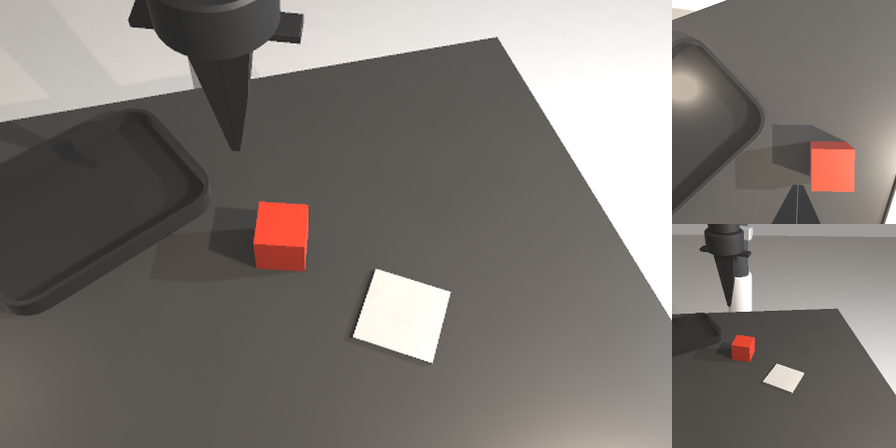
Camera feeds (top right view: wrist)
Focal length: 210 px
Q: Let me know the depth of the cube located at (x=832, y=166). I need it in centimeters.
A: The depth is 20.1 centimeters.
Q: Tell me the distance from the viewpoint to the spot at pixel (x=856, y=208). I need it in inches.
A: That's 9.5 inches.
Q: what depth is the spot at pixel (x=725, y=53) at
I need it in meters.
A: About 0.248 meters.
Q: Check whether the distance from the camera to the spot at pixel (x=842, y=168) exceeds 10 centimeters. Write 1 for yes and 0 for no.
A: 1
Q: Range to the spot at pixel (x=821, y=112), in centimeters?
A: Looks like 24.1 centimeters.
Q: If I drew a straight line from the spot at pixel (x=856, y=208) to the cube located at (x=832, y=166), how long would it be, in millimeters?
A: About 81 millimeters.
